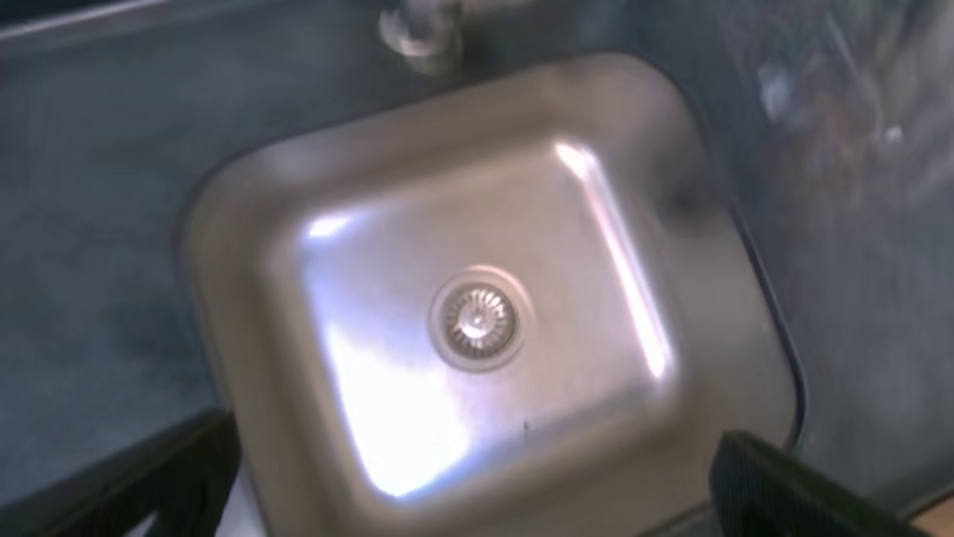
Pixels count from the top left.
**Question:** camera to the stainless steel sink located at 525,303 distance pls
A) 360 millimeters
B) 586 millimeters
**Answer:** B

